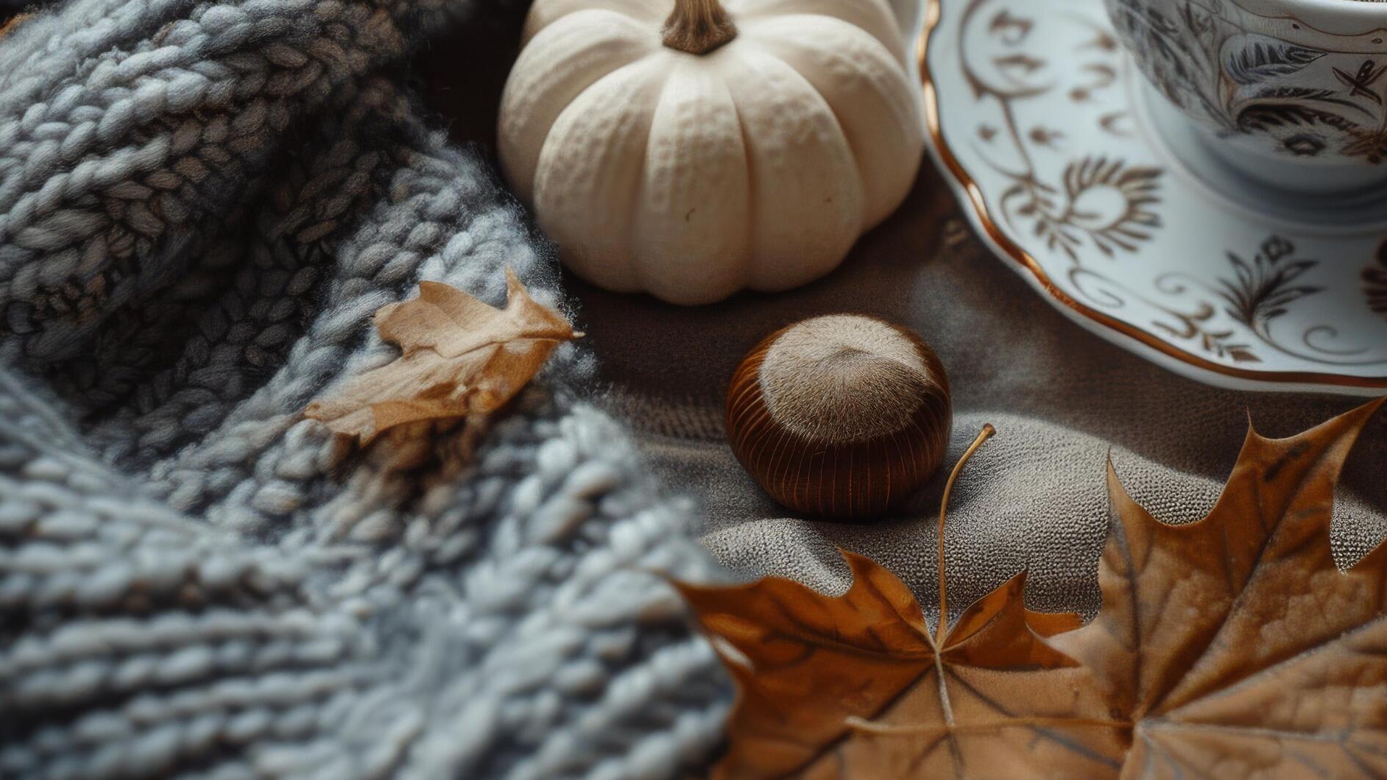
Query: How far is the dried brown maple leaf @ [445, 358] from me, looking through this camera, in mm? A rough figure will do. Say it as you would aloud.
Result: Three hundred fifteen millimetres
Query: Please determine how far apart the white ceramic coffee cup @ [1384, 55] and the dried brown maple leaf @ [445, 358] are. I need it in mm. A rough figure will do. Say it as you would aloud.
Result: One hundred fifty-six millimetres
